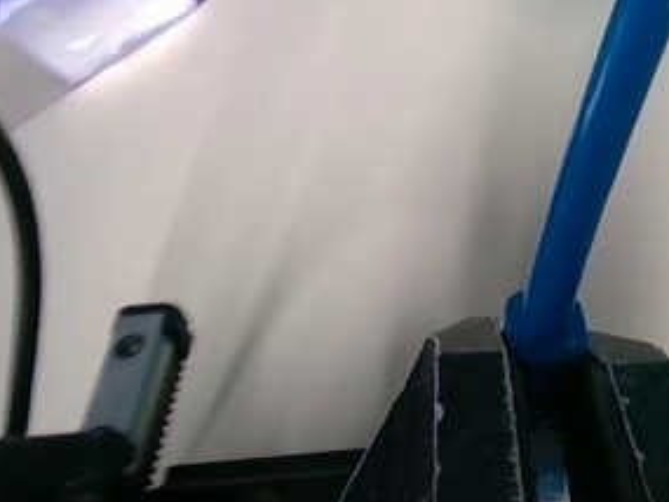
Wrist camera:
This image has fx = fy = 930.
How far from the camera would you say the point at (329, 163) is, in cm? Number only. 25.8
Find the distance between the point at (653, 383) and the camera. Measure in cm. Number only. 8.7
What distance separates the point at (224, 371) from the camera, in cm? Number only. 24.7
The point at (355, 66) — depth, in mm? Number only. 272
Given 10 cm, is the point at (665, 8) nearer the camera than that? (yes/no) yes
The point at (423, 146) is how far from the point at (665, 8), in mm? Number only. 158
